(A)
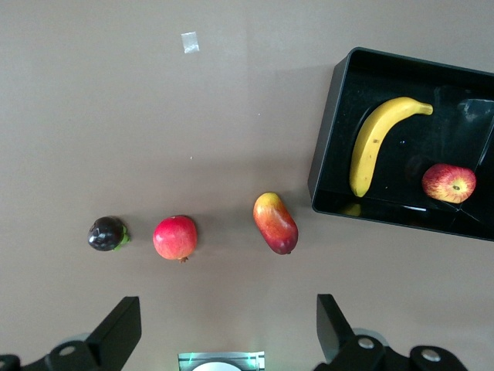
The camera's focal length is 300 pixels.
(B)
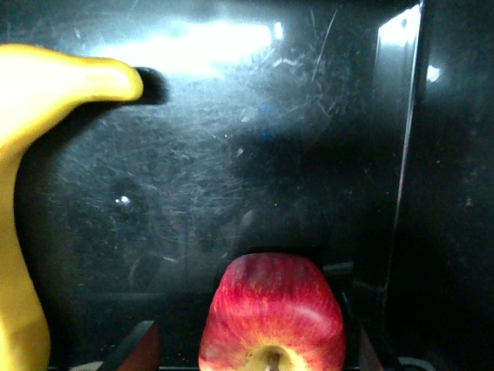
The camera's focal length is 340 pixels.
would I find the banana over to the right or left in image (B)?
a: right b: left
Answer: b: left
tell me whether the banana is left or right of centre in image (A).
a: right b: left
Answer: a: right
